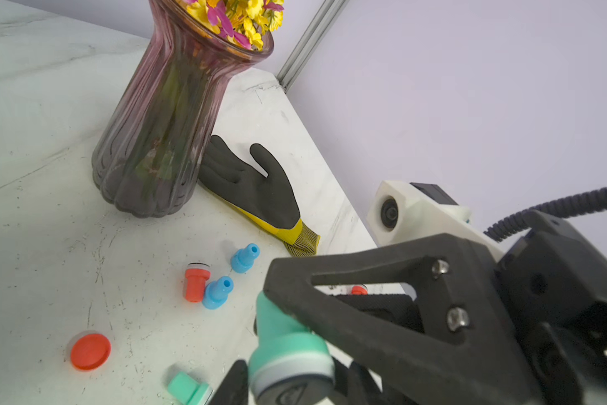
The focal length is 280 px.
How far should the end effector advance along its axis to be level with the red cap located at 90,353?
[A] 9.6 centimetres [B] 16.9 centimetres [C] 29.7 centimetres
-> A
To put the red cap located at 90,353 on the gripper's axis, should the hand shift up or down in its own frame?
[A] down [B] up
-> A
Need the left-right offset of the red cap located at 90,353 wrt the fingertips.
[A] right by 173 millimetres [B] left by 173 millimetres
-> B
